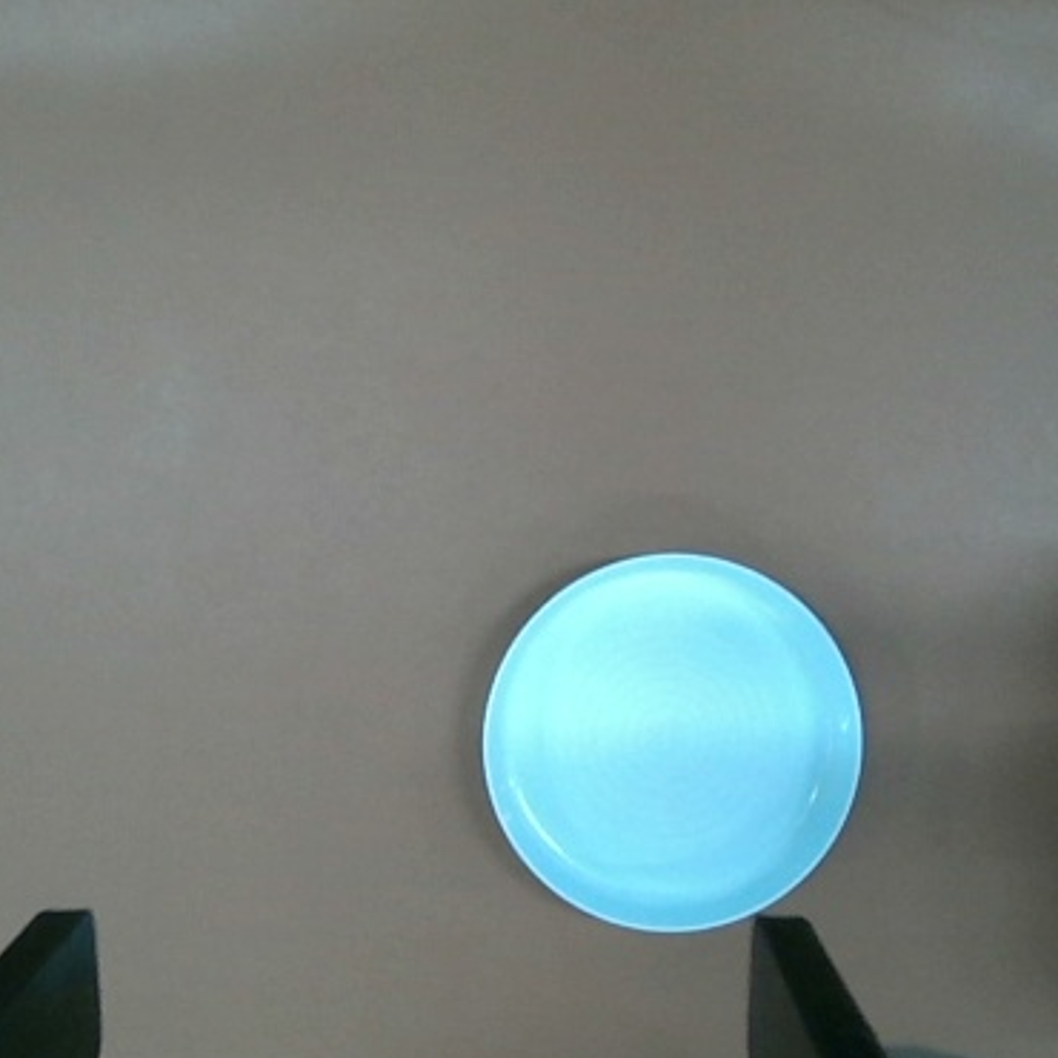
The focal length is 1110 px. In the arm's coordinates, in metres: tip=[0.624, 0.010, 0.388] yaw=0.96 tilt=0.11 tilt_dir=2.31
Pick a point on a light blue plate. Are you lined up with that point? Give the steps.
Light blue plate: at (670, 719)
Spot straight below the gripper: (455, 697)
Offset right in the image ≈ 0.107 m
Offset up in the image ≈ -0.012 m
Image right, in the arm's axes = (cos(yaw), sin(yaw)) = (cos(0.96), sin(0.96)) = (0.574, 0.819)
Image up, in the arm's axes = (-sin(yaw), cos(yaw)) = (-0.819, 0.574)
Move = offset right × image right + offset up × image up = 0.107 × (0.574, 0.819) + (-0.012) × (-0.819, 0.574) = (0.071, 0.081) m
Goal = tip + move = (0.624, 0.010) + (0.071, 0.081) = (0.695, 0.091) m
Length of the move = √(0.071² + 0.081²) = 0.108 m
Lined up (within 0.02 m)? 0.108 ≥ 0.02, so no
